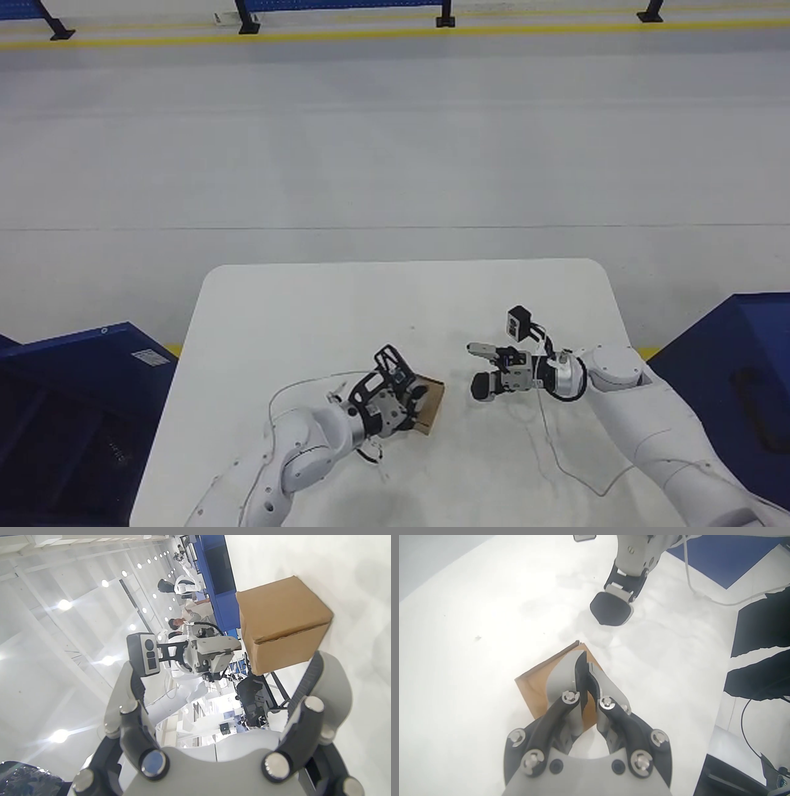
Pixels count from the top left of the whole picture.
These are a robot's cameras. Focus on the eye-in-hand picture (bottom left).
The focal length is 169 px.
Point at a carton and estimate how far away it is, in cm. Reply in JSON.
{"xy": [281, 620], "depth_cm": 17.0}
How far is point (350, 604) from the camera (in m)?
0.138
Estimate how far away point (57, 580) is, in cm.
383.5
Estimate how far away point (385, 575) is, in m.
0.101
